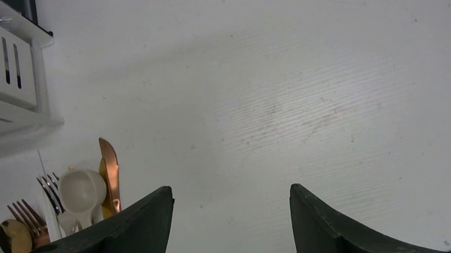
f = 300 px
Q: Keeping the copper fork at pixel (27, 215) visible while masking the copper knife at pixel (109, 154), from which side of the image should a card slide in: right or left?
A: right
Q: If the copper fork at pixel (27, 215) is struck on the side facing away from the copper knife at pixel (109, 154), which way does it get knocked from the camera's view, left or right?
A: right
